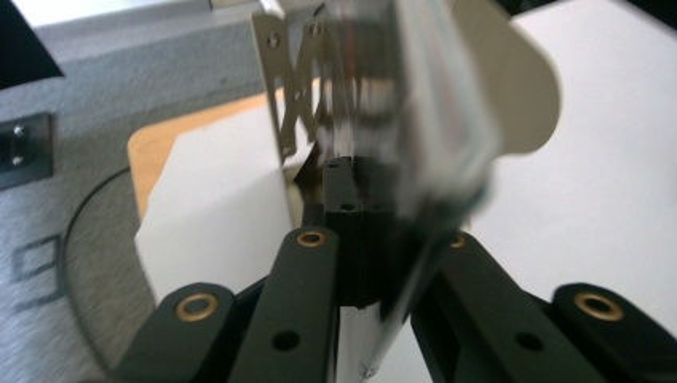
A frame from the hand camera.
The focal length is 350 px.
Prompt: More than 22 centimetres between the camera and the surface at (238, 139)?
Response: Yes.

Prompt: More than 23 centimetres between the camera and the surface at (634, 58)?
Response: Yes.

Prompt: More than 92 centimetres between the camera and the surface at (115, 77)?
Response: Yes.

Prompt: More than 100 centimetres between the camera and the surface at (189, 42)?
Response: Yes.

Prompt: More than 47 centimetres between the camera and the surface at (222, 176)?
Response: No.

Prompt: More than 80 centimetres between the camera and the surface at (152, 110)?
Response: Yes.

